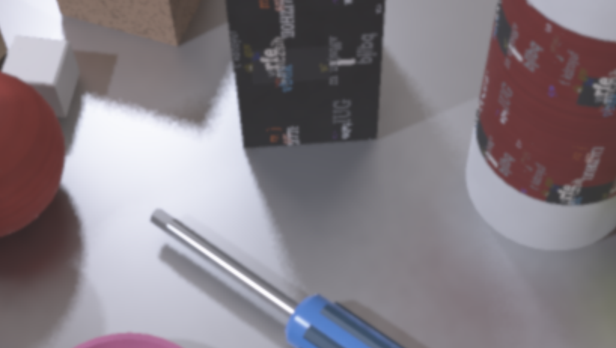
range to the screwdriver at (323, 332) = 19 inches
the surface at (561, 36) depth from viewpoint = 16 inches
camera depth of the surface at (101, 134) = 22 inches
